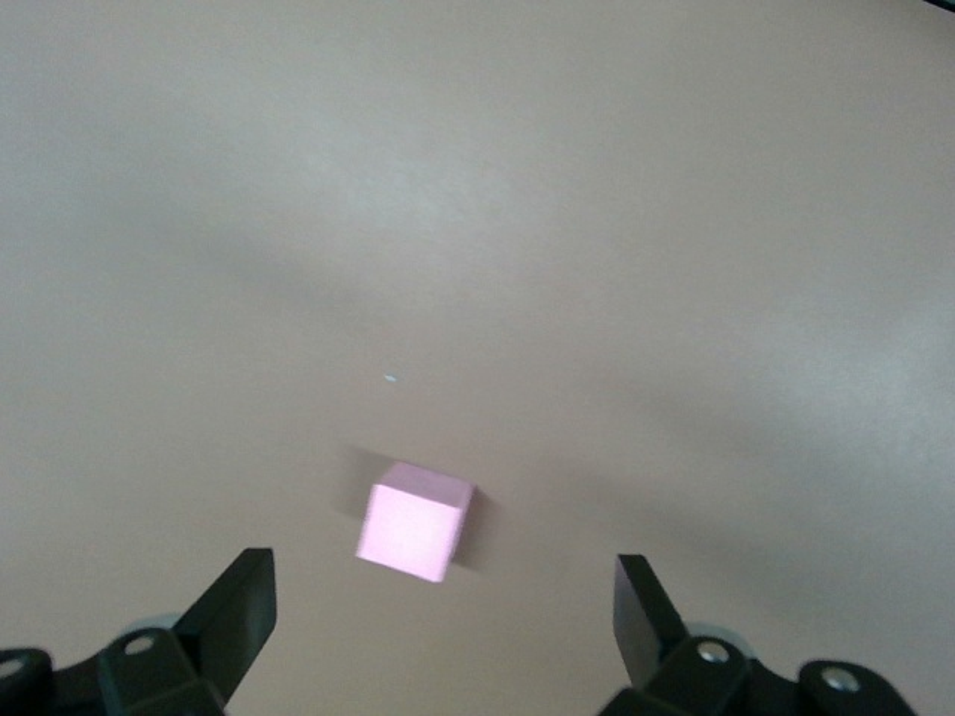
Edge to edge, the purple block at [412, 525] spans 6.8 centimetres.
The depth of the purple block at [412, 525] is 41.7 centimetres.
